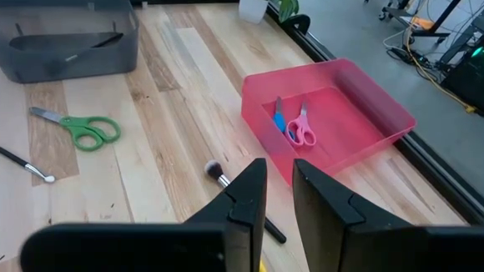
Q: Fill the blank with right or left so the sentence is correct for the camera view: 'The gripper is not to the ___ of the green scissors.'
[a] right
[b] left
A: b
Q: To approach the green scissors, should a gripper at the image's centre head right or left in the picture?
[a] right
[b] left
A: b
